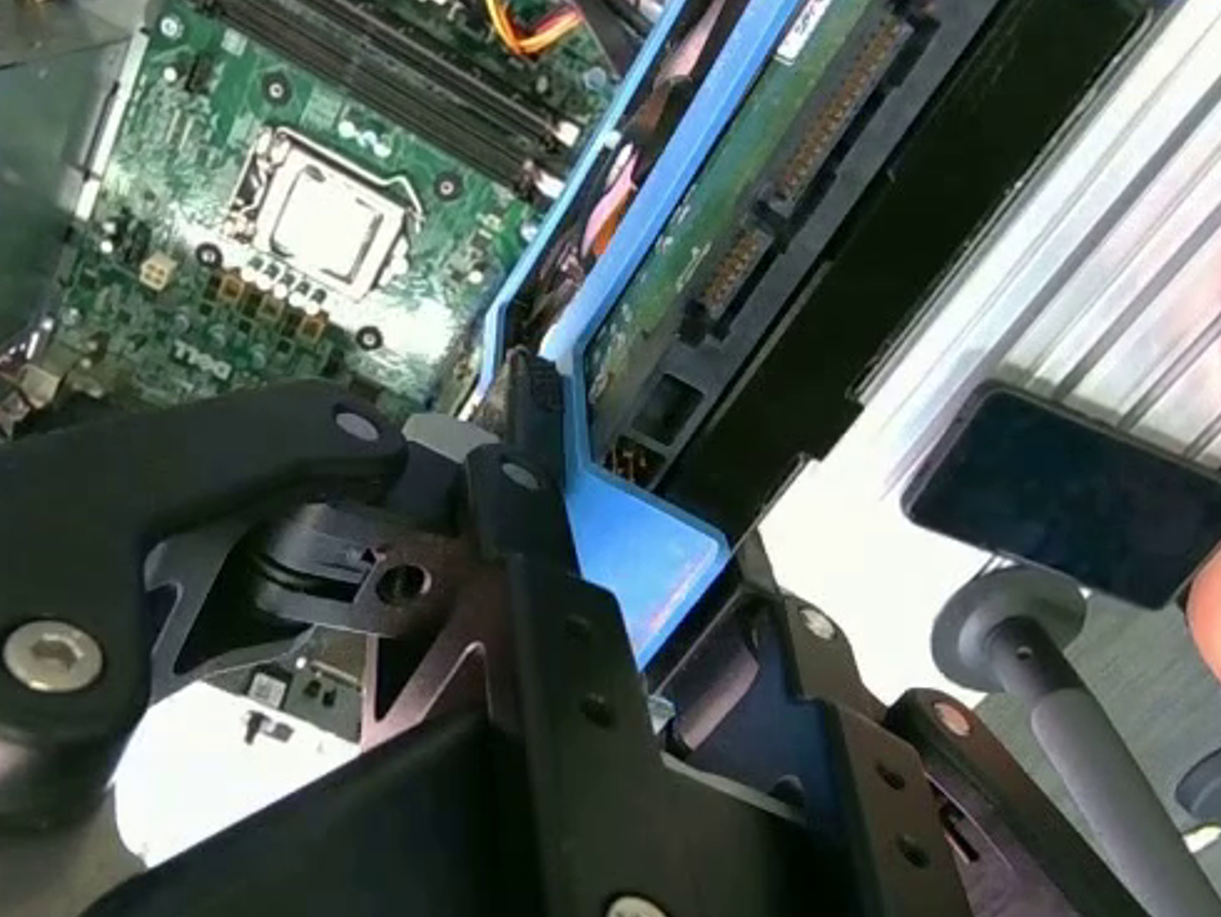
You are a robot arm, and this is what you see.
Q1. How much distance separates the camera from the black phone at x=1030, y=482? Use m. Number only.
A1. 0.473

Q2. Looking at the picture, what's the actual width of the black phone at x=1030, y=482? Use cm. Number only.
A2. 7.4

